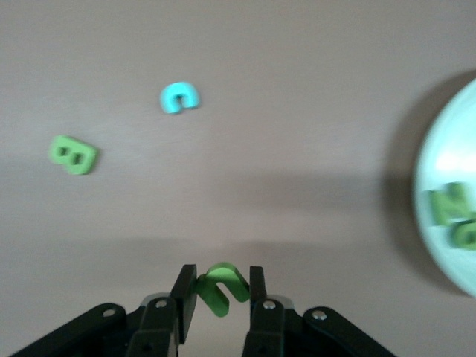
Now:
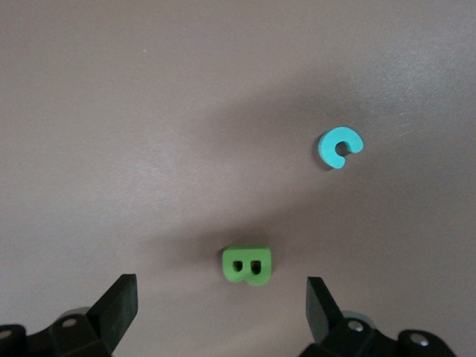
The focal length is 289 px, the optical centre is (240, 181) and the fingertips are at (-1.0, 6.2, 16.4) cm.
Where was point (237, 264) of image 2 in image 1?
[62, 150]
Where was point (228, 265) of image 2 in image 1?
[54, 147]
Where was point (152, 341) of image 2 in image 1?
out of view
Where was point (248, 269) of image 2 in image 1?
[68, 158]
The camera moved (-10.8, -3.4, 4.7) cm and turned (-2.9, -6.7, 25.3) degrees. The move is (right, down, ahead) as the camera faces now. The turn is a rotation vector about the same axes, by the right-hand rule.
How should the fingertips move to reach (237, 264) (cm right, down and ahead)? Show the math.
In image 1: (62, 150)
Lens distortion: small
Without the rotation = (62, 150) rotated by (2.9, 6.7, -25.3) degrees = (105, 205)
Parallax in x = 105 − 237 = -132 px
Pixels from centre = 105 − 240 = -135 px
Depth = (focal length × move right − pixels from centre × move ahead) ÷ parallax = (289 × (-10.8) − (-135) × 4.7) ÷ (-132) = (-3121.2 − (-634.5)) ÷ (-132) = -2486.7 ÷ (-132) = 18.8 cm
Right of the camera = (x − centre x) × depth ÷ focal length = (237 − 240) × 18.8 ÷ 289 = -0.2 cm
Down from the camera = (y − centre y) × depth ÷ focal length = (264 − 181) × 18.8 ÷ 289 = 5.4 cm
From the fingertips = (right, down, depth) − fingertips = (-0.2, 5.4, 18.8) − (-1.0, 6.2, 16.4) = (0.8, -0.8, 2.4) cm
If I closed now, would that point be between the fingertips? no
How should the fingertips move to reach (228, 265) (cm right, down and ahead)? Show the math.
In image 1: (54, 147)
Lens distortion: small
Without the rotation = (54, 147) rotated by (2.9, 6.7, -25.3) degrees = (98, 206)
Parallax in x = 98 − 228 = -130 px
Pixels from centre = 98 − 240 = -142 px
Depth = (focal length × move right − pixels from centre × move ahead) ÷ parallax = (289 × (-10.8) − (-142) × 4.7) ÷ (-130) = (-3121.2 − (-667.4)) ÷ (-130) = -2453.8 ÷ (-130) = 18.9 cm
Right of the camera = (x − centre x) × depth ÷ focal length = (228 − 240) × 18.9 ÷ 289 = -0.8 cm
Down from the camera = (y − centre y) × depth ÷ focal length = (265 − 181) × 18.9 ÷ 289 = 5.5 cm
From the fingertips = (right, down, depth) − fingertips = (-0.8, 5.5, 18.9) − (-1.0, 6.2, 16.4) = (0.2, -0.7, 2.5) cm
If I closed now, would that point be between the fingertips? no
